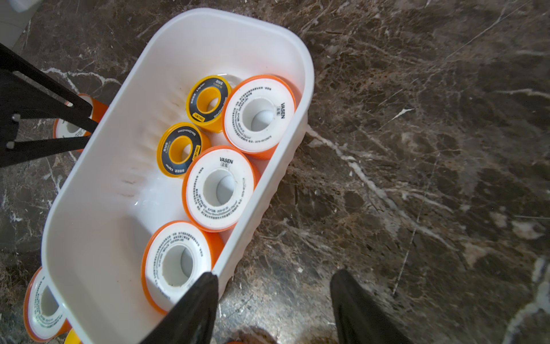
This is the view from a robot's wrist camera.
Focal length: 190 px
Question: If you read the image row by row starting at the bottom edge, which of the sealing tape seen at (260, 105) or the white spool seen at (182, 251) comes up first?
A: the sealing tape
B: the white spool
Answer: B

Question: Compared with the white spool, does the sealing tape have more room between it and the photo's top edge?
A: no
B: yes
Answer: A

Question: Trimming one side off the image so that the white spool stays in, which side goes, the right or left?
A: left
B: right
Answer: B

